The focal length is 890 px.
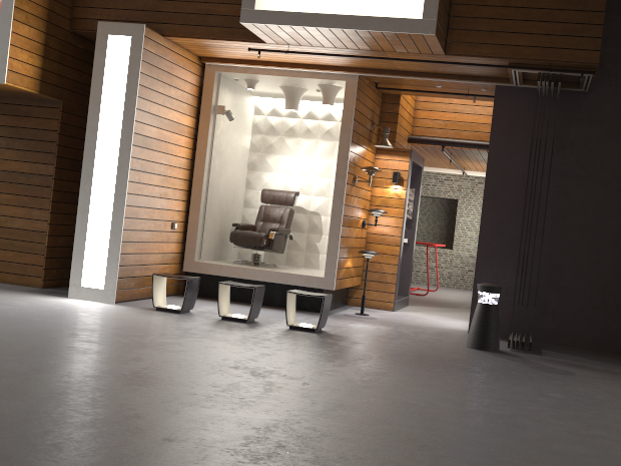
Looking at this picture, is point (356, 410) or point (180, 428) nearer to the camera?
point (180, 428)

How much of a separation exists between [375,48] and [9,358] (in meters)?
5.26

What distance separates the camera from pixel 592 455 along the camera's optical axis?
4951 millimetres

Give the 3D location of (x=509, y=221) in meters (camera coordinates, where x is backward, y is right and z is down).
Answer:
(-10.61, 2.39, -0.13)

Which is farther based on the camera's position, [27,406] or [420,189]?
[420,189]

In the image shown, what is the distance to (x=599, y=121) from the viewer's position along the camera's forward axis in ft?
34.0

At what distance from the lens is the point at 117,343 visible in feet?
23.4

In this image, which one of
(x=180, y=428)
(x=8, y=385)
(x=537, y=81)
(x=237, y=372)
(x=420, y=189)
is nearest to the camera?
(x=180, y=428)

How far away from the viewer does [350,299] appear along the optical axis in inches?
500

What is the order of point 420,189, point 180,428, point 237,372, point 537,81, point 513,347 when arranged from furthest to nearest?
point 420,189
point 537,81
point 513,347
point 237,372
point 180,428

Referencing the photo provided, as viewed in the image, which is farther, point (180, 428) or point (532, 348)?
point (532, 348)

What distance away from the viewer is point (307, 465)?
4.15 metres

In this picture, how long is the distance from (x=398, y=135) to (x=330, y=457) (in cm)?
882

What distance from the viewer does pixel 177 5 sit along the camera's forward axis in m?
10.2

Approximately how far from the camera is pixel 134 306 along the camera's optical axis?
9819 mm

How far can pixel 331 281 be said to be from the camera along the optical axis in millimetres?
11004

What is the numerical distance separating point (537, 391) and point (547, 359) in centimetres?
217

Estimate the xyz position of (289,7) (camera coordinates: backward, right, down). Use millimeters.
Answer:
(-10129, -233, -2571)

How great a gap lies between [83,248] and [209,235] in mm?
2286

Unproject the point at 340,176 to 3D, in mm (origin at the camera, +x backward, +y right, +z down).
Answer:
(-10995, 368, -695)

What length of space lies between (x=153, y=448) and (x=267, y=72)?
771 cm

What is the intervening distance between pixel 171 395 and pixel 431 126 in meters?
9.27

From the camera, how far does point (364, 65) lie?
10.6m
